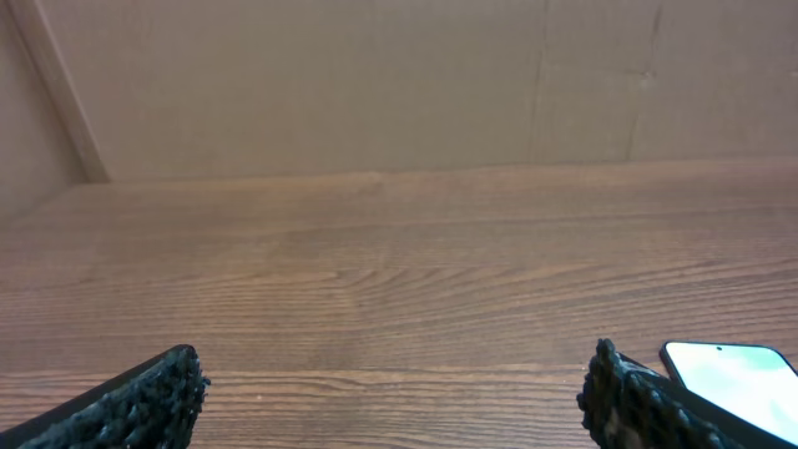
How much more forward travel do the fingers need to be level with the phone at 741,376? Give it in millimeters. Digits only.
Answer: 125
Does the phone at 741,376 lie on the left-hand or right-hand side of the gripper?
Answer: right
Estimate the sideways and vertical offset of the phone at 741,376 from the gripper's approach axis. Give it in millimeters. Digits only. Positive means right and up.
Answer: 227, -134
